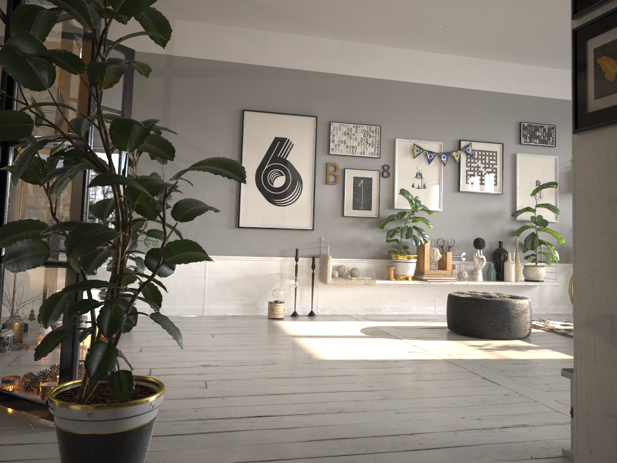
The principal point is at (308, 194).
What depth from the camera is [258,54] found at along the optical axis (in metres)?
5.68

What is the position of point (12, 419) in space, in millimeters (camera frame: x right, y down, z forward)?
(-1255, 952, 2264)

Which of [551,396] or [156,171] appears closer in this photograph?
[551,396]

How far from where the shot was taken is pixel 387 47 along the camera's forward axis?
607 centimetres

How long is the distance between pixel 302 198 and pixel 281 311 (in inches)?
47.7

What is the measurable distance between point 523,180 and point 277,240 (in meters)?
3.07

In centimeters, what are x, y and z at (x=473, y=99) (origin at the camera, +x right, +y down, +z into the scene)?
(195, -113, 631)

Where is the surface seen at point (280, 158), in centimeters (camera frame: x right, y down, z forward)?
(-30, -39, 564)

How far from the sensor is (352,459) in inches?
77.2

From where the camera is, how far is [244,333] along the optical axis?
4416 millimetres

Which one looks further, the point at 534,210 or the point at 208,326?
the point at 534,210

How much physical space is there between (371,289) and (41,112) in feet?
14.7

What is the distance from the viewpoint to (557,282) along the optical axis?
6.10m

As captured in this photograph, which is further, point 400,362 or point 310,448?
point 400,362

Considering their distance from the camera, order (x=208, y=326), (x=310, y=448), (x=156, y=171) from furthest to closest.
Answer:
1. (x=156, y=171)
2. (x=208, y=326)
3. (x=310, y=448)

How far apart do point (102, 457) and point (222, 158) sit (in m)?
0.97

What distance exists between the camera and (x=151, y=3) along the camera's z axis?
1.78 meters

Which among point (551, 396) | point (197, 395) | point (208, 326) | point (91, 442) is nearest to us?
point (91, 442)

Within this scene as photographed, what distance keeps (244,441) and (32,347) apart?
3.38 feet

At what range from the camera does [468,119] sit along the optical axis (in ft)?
20.6

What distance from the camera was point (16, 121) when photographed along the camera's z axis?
5.84 feet

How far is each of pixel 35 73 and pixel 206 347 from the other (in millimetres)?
2613

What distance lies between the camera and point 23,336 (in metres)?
2.37
